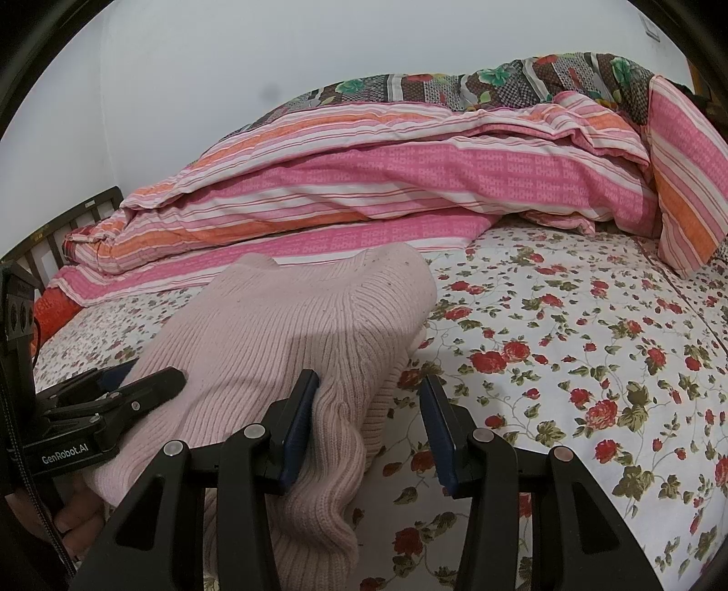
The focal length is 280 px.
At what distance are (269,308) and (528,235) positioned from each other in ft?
1.105

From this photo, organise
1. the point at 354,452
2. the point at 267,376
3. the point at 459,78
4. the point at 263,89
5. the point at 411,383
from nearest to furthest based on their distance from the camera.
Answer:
the point at 354,452 < the point at 267,376 < the point at 411,383 < the point at 459,78 < the point at 263,89

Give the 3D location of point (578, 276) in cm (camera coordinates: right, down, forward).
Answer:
(21.3, -3.5, 22.5)

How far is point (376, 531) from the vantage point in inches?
3.41

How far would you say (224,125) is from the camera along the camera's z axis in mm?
560

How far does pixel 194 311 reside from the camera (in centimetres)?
18.5

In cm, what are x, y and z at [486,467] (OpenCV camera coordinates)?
(3.2, 4.3, 6.3)

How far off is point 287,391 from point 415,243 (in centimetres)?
26.0

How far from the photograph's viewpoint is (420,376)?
0.164 metres

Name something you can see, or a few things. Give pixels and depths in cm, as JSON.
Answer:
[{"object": "sweater", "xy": [282, 328], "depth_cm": 14.7}]

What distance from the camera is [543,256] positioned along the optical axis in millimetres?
272

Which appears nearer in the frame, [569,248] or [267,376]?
[267,376]

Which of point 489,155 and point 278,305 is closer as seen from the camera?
point 278,305

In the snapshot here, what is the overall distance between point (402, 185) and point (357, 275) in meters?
0.217

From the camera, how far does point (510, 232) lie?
0.345m

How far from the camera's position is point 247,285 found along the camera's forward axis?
0.215m

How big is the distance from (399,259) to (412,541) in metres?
0.156

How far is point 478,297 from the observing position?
0.229 metres
